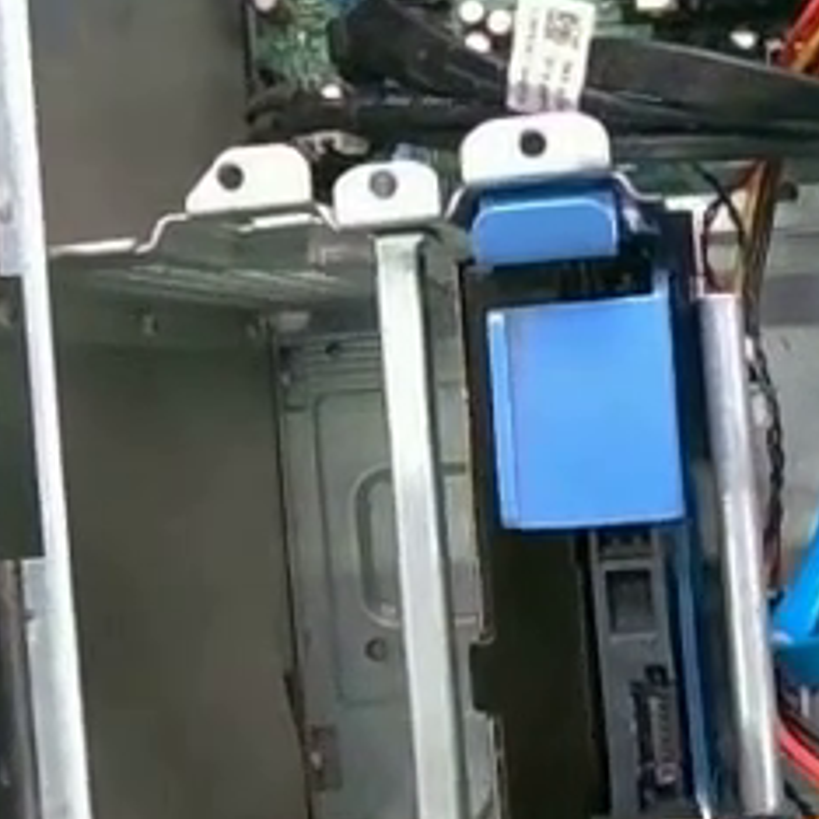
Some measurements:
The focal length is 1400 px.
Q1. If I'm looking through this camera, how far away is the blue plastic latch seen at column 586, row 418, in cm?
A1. That's 16.1 centimetres.

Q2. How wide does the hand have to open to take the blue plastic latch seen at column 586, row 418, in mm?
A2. roughly 21 millimetres

